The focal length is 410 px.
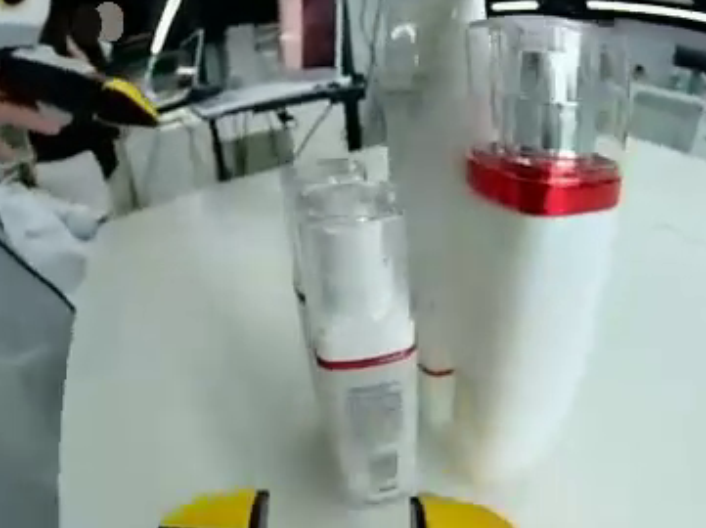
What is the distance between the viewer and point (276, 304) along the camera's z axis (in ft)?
0.936

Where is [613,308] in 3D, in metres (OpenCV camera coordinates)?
(0.181, 0.027, 0.244)

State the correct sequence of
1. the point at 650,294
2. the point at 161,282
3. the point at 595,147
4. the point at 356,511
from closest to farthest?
the point at 595,147 → the point at 356,511 → the point at 650,294 → the point at 161,282

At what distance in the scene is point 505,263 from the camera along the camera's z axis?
10.1 cm

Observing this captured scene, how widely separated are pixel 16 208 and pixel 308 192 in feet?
2.722

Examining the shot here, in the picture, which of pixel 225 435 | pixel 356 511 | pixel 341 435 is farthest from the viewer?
pixel 225 435

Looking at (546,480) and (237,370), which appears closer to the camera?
(546,480)

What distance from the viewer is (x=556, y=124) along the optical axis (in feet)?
0.294

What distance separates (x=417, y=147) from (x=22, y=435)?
28.1 centimetres

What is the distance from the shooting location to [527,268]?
9.8 cm

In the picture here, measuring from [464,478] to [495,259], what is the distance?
0.335 feet

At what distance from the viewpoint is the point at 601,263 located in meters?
0.097

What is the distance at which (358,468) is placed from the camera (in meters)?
0.126

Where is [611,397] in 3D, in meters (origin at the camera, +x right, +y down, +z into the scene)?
(0.136, 0.067, 0.177)

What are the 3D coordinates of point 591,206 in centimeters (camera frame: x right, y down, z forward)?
(5.9, -1.5, 8.9)

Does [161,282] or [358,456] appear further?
[161,282]

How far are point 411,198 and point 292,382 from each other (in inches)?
4.93

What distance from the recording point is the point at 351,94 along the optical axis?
2.397ft

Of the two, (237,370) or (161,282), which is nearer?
(237,370)

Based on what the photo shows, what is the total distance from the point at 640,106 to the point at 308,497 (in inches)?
71.03

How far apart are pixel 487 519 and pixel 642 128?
1826 mm

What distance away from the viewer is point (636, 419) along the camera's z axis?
160mm

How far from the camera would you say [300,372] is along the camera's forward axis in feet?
0.725
